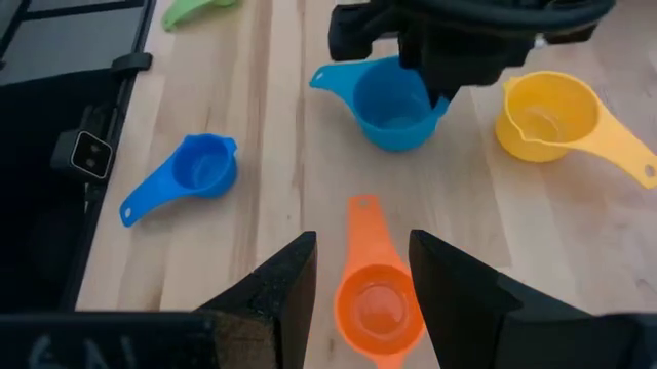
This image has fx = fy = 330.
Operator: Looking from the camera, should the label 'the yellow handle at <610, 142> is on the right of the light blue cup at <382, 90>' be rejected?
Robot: No.
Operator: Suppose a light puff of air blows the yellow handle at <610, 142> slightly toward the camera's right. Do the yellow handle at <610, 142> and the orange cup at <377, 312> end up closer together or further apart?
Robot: Further apart.
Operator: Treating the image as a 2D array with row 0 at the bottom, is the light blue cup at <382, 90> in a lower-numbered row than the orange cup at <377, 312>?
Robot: No.
